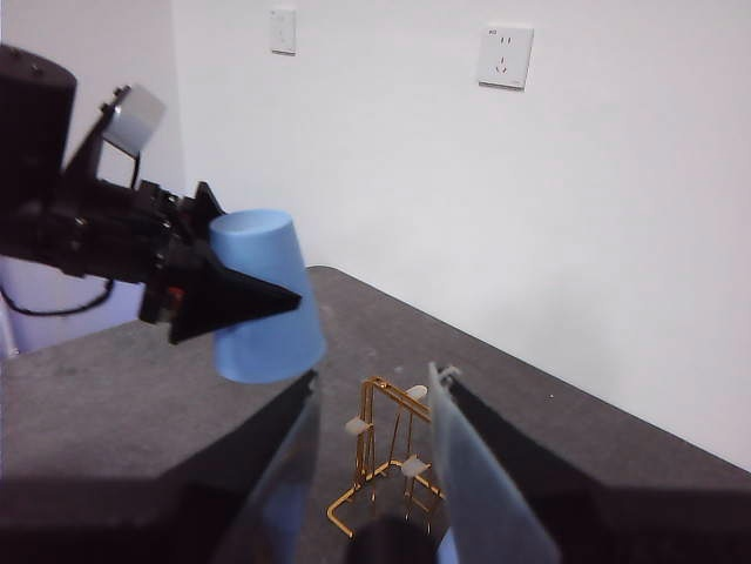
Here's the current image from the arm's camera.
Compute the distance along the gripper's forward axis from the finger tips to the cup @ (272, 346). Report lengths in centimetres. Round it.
20 centimetres
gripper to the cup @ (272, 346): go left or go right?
left
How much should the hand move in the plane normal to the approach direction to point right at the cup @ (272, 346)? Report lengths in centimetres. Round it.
8 centimetres to the left and 10 centimetres down
